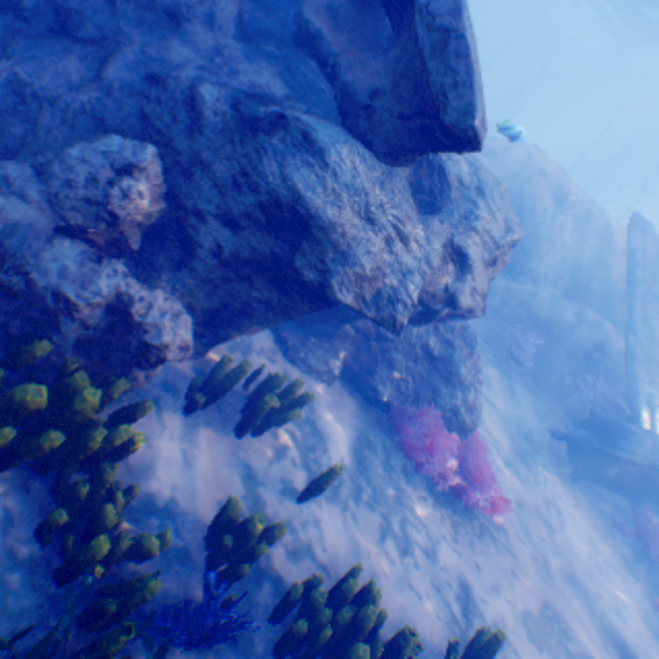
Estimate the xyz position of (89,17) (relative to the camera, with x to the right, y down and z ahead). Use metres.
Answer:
(-2.41, -3.20, 6.67)

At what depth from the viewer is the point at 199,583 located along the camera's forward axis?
5.97m

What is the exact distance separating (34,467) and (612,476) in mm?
11111

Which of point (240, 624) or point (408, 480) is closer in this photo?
point (240, 624)

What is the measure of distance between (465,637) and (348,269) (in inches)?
160

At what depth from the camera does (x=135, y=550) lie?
5.46 m

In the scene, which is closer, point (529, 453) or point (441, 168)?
point (441, 168)

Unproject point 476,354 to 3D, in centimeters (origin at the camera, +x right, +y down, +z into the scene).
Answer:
(225, 33, 993)

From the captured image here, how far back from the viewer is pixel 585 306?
17.5 m

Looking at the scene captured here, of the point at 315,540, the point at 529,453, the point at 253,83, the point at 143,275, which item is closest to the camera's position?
the point at 143,275

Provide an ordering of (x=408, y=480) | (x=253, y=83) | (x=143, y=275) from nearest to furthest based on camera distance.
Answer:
(x=143, y=275), (x=253, y=83), (x=408, y=480)

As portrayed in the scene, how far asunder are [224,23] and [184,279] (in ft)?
9.45

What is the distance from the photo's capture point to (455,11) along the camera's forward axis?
5.55 metres

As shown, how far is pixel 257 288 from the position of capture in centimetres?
651

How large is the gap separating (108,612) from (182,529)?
3.94ft

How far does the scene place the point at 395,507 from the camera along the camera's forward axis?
26.8 ft

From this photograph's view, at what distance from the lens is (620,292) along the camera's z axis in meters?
18.7

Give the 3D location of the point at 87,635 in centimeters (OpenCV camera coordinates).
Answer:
(-156, 197, 515)

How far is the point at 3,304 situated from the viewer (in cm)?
527

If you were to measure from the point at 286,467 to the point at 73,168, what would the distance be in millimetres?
3699

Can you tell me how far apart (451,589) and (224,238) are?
4595 mm

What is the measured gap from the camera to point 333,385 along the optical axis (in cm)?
891
